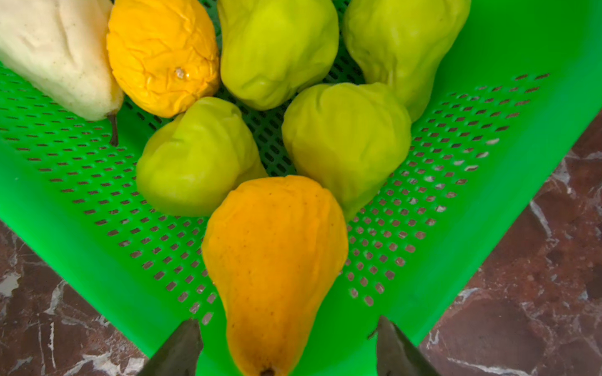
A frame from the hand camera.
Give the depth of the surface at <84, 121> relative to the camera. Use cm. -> 16.9
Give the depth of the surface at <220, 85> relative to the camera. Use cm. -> 17.1
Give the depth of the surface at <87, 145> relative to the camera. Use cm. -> 15.8
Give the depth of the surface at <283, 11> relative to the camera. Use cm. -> 13.8
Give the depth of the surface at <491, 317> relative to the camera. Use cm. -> 21.8
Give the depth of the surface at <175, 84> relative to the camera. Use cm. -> 15.2
